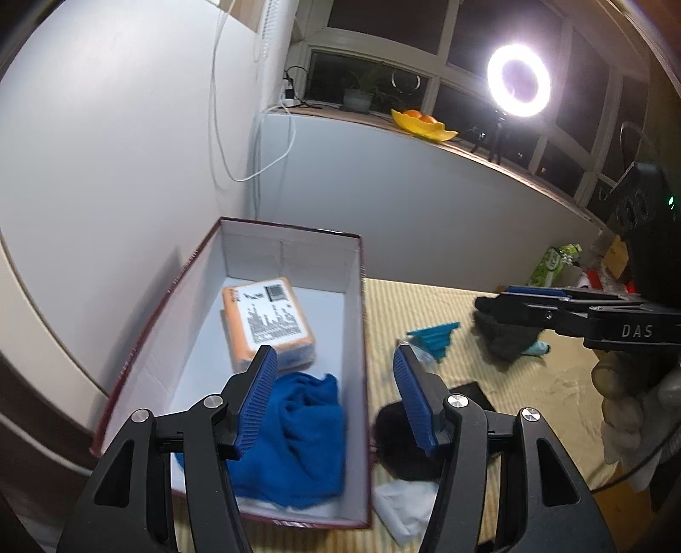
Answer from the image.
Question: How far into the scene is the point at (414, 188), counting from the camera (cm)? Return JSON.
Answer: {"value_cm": 68.5}

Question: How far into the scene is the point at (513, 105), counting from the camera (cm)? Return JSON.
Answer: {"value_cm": 56.7}

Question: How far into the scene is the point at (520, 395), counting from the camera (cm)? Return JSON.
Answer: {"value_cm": 28.8}

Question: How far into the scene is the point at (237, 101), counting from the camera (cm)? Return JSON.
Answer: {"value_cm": 37.5}

